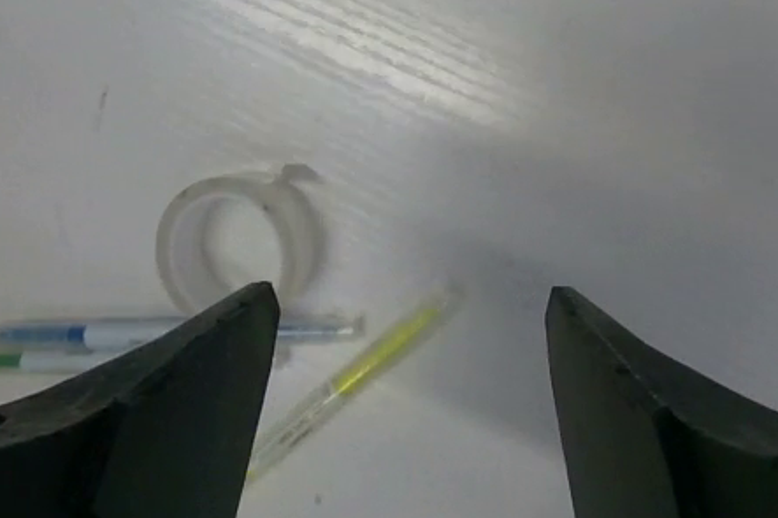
How much does the wrist need to advance for the fingertips to be even with the yellow-green pen at pixel (x=367, y=367)? No need to be exact.
=> Around 33 millimeters
am i left of the yellow-green pen at pixel (x=367, y=367)
=> No
